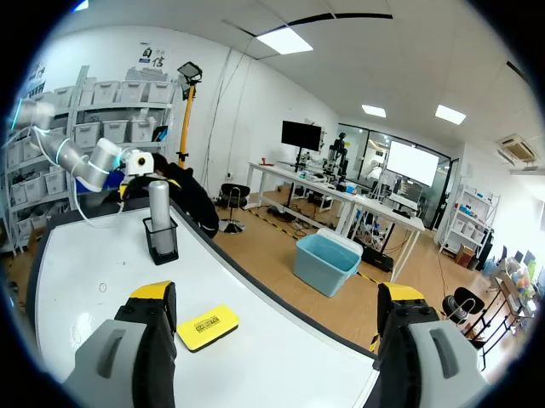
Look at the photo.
1. I'm trying to tell which is farther from the camera, point (315,359) or point (309,174).
A) point (315,359) B) point (309,174)
B)
2. Estimate depth: point (241,189).
A) 3.0 m B) 1.8 m C) 4.9 m D) 8.0 m
B)
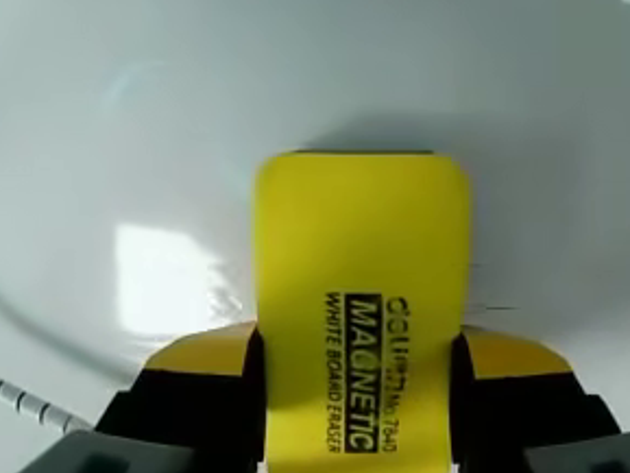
3. I'm trying to tell which is farther from the camera, point (546,271) or point (269,349).
A) point (546,271) B) point (269,349)
A)
4. Estimate depth: point (594,162).
A) 0.1 m B) 0.2 m
A)
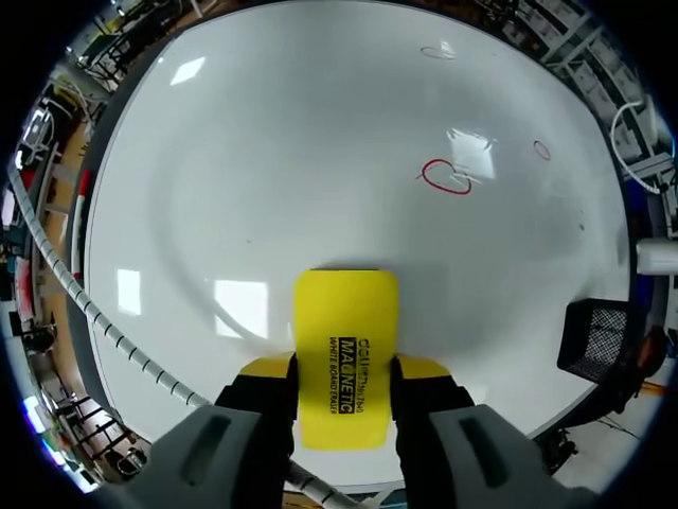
5. I'm trying to tell which is farther from the camera, point (340,432) or point (352,134).
A) point (340,432) B) point (352,134)
B)
